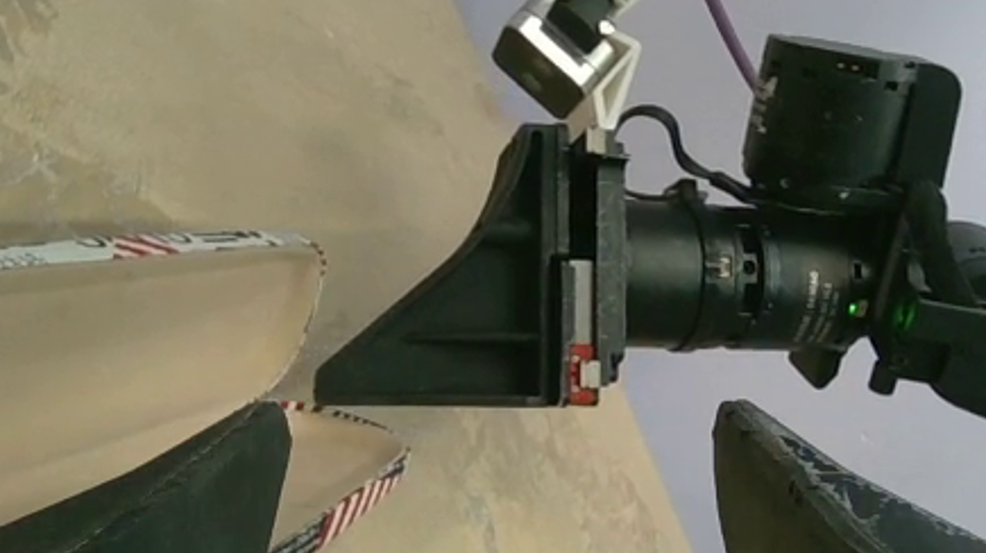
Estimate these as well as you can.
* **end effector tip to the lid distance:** 6.0 in
